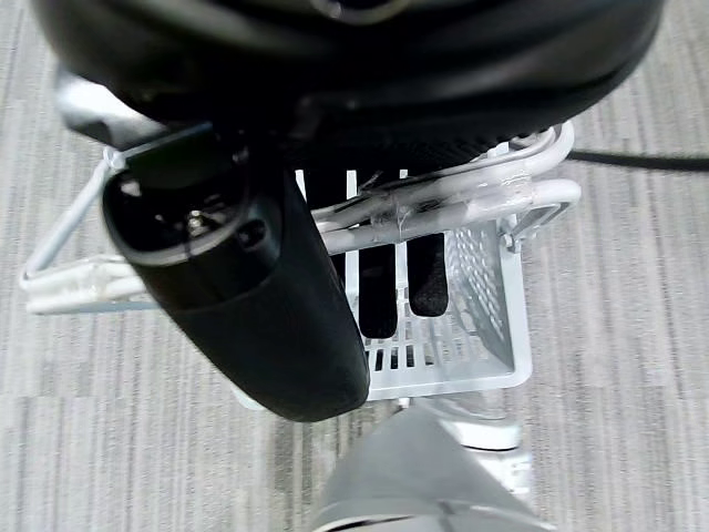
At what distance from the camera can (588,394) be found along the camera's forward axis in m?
0.576

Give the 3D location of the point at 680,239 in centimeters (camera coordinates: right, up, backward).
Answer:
(60.2, 6.5, -60.5)

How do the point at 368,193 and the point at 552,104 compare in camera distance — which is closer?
the point at 552,104

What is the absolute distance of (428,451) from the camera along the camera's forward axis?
0.738ft

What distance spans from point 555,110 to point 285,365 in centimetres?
7.2

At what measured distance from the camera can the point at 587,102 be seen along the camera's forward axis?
62 millimetres

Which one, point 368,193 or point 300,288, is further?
point 368,193

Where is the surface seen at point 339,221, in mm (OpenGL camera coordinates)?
(-4, 16, -99)

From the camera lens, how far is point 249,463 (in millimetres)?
596

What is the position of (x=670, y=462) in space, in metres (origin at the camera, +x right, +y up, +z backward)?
(0.541, -0.319, -0.554)

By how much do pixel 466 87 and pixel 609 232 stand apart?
0.724 metres

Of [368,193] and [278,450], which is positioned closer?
[368,193]

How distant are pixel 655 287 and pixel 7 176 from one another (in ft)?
4.315

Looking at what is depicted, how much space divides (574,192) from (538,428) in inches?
23.46

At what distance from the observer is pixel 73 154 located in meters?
0.703

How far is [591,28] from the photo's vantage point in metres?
0.051

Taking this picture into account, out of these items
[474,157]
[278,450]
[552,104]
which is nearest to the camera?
[552,104]

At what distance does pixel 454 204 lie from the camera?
93 millimetres

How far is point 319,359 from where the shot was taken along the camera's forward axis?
2.97 inches

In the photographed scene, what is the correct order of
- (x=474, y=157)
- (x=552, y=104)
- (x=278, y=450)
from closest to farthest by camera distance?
(x=552, y=104)
(x=474, y=157)
(x=278, y=450)

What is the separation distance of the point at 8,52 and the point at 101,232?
20.74 inches

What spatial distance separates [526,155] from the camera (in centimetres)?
9.4

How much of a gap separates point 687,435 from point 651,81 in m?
0.665
